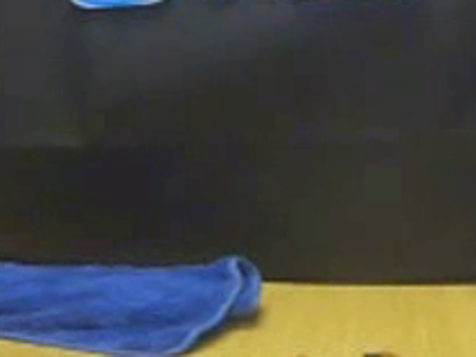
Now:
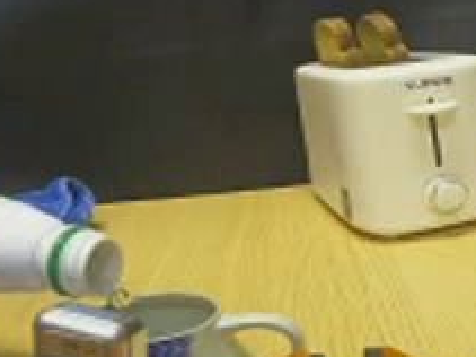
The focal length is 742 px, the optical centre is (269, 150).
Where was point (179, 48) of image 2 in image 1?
[378, 129]
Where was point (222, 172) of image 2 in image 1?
[399, 265]
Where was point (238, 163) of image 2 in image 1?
[419, 258]
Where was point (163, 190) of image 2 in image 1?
[333, 277]
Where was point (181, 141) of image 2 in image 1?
[366, 227]
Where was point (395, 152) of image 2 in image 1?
out of view
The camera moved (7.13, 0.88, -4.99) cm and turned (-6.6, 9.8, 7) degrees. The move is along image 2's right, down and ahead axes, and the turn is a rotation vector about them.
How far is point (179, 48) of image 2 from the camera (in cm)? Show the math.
In image 1: (378, 129)
Lens distortion: too large to triangulate
Depth ≈ 79.4 cm
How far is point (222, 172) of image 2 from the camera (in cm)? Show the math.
In image 1: (399, 265)
Lens distortion: too large to triangulate
Depth ≈ 82.2 cm
